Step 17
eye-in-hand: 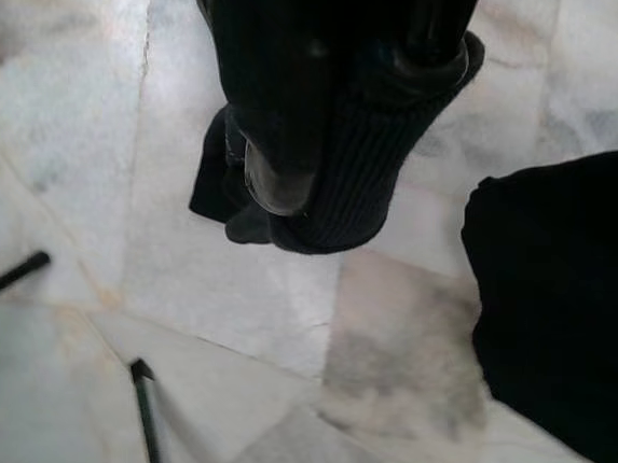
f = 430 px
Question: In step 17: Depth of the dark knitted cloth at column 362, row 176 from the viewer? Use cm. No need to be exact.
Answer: 7

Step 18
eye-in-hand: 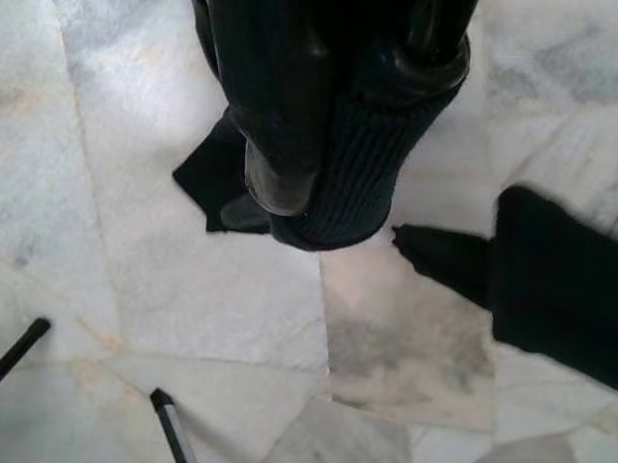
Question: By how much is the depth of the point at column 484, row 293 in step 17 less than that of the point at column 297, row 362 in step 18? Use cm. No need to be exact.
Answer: 15

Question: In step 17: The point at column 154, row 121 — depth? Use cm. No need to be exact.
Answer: 60

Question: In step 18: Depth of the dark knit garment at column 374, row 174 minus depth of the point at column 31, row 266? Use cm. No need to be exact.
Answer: -55

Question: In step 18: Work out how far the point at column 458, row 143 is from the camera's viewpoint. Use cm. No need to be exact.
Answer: 67

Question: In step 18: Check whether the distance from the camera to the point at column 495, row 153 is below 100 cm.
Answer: yes

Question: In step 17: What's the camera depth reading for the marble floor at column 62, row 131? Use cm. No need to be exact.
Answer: 58

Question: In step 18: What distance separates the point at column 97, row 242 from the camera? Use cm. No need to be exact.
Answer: 63

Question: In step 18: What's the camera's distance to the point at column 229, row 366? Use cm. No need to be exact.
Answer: 70

